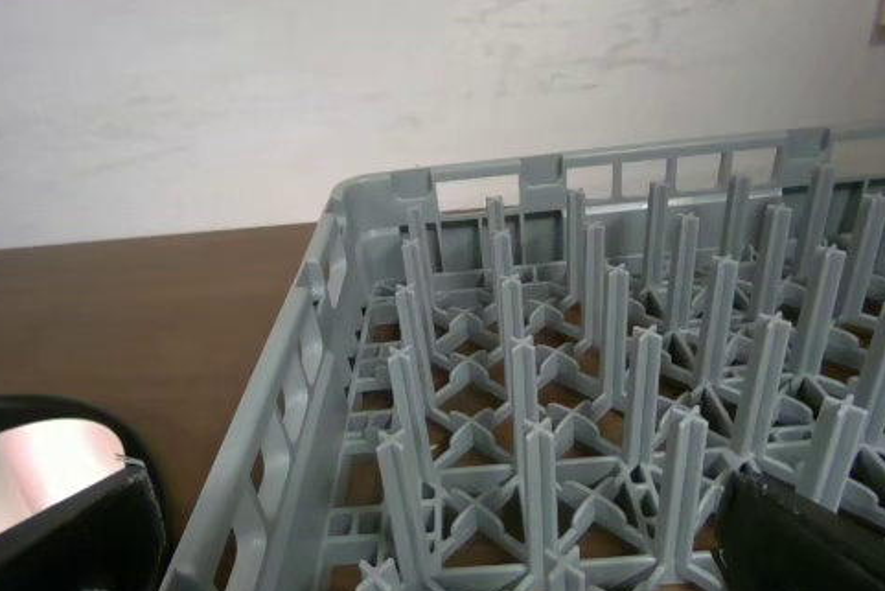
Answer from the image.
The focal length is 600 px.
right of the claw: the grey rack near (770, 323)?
Yes.
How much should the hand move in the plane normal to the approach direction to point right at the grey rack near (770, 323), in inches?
The in-plane displacement from the gripper axis to the grey rack near (770, 323) amounts to 5.4 inches to the right and 1.9 inches down.
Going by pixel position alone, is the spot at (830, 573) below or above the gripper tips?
The spot at (830, 573) appears below the gripper tips in the 2D image.
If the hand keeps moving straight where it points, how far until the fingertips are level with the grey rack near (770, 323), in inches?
In the pointing direction, the distance still to close between the jaws and the grey rack near (770, 323) is 5.9 inches.
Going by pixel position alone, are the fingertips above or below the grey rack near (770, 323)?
In the photo, the fingertips are below the grey rack near (770, 323).
